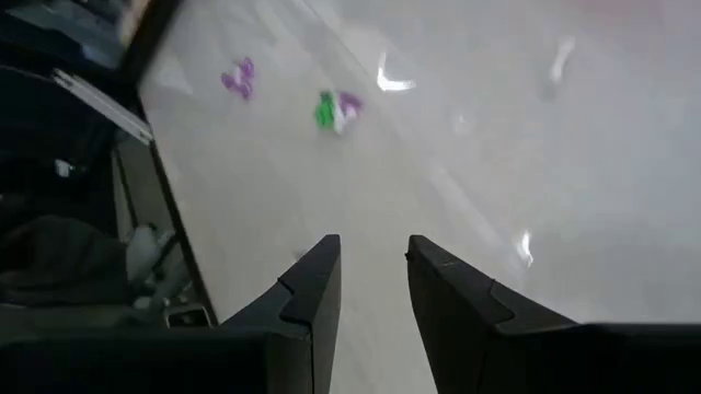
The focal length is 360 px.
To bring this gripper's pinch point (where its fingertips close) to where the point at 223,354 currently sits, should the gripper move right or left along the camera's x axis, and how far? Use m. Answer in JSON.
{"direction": "left", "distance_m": 0.022}

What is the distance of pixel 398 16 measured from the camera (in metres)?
0.284

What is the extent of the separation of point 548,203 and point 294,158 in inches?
8.64

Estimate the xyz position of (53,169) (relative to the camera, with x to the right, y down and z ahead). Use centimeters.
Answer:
(-56.5, -4.8, 67.2)

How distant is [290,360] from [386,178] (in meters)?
0.238

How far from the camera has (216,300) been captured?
15.54 inches

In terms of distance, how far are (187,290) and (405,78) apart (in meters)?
0.342

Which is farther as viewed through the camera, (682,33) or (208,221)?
(208,221)

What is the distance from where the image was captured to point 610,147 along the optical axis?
7.49 inches

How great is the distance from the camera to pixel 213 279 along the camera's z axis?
15.81 inches

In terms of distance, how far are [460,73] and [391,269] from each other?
0.488 feet

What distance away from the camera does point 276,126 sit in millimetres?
361

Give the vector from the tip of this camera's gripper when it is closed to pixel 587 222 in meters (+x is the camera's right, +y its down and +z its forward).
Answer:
(0.121, -0.003, 0.084)

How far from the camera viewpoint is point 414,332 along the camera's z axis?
248mm

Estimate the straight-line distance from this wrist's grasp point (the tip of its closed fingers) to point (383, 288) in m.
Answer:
0.167

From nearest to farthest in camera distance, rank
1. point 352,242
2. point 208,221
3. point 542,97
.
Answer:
1. point 542,97
2. point 352,242
3. point 208,221

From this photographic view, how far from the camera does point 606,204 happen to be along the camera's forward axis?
0.621 feet

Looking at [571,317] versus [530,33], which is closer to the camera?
[571,317]

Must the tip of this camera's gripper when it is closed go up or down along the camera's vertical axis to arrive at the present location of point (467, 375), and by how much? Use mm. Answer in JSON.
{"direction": "down", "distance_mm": 17}

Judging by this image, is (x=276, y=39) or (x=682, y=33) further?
(x=276, y=39)

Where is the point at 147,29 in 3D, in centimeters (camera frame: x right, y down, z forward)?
(-31.9, -26.2, 55.7)

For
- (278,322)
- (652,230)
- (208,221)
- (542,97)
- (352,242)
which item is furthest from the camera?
(208,221)

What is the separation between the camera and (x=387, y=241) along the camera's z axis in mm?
269

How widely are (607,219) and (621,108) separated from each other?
0.060 m

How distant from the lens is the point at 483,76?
0.776ft

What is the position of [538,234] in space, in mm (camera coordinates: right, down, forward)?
(111, 24, 208)

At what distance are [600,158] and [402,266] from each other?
0.139 metres
